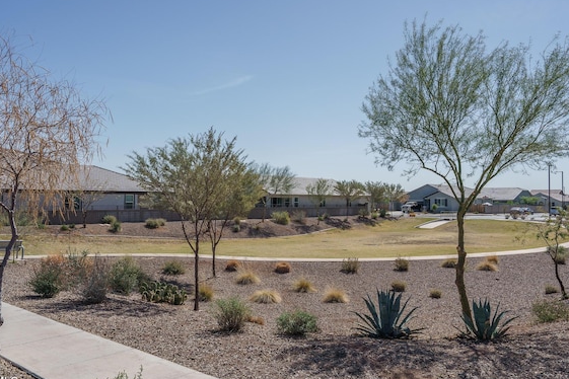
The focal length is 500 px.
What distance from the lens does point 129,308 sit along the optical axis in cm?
1320

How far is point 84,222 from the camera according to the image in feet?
145

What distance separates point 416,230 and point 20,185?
192 feet

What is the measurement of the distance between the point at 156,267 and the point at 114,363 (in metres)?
17.5

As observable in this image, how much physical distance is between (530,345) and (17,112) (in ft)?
30.2

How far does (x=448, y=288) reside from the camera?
21.9 meters

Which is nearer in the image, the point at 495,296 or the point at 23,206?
the point at 23,206

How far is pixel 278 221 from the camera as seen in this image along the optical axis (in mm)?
59603

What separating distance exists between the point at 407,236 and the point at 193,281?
1365 inches

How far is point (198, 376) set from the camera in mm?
7190

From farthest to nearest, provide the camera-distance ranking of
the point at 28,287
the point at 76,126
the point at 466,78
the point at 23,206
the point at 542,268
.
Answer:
the point at 542,268, the point at 28,287, the point at 466,78, the point at 23,206, the point at 76,126

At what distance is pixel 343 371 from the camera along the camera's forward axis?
24.8 feet

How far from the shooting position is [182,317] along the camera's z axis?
12.4m

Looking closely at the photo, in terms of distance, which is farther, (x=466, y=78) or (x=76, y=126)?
(x=466, y=78)

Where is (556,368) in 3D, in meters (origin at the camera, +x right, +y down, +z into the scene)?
(4.07, 2.68, 7.68)

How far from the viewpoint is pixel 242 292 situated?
20.4 m

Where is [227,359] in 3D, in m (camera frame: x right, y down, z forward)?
(-0.92, 2.75, 8.15)

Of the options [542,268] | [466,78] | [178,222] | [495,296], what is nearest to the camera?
[466,78]

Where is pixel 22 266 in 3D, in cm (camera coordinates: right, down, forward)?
(-1119, 327, 2119)

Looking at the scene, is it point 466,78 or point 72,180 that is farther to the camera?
point 466,78

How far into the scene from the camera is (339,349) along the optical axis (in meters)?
8.85

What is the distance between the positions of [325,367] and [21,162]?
522 cm

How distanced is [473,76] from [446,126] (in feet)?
4.28
